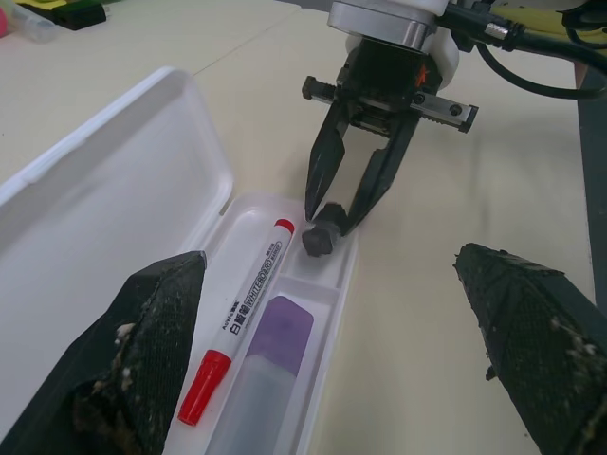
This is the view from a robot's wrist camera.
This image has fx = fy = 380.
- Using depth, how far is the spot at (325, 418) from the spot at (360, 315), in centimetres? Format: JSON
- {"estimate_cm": 6.1}
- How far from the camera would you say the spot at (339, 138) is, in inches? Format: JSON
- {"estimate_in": 8.6}
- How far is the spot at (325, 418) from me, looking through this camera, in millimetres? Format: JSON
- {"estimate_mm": 177}
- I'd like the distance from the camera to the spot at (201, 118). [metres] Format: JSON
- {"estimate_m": 0.234}
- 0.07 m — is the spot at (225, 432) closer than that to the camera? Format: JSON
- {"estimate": false}
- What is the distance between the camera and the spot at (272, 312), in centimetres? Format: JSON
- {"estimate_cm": 20.3}
